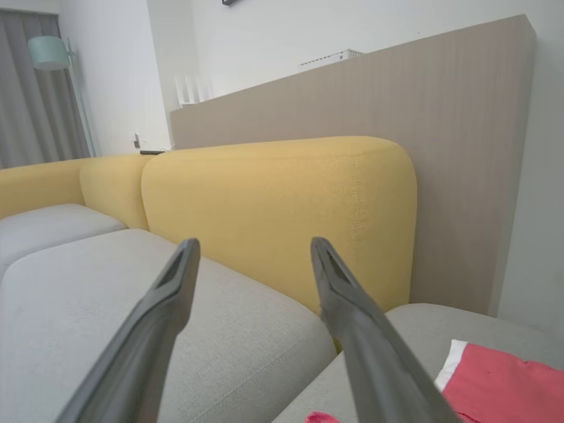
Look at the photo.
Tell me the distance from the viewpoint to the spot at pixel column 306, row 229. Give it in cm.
66.4 cm
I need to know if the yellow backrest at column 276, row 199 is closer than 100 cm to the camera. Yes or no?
yes
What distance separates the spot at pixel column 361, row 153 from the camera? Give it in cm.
62.0 cm
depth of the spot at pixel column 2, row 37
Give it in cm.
227.9 cm
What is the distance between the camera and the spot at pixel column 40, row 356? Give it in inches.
18.0 in
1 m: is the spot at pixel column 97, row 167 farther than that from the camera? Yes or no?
yes
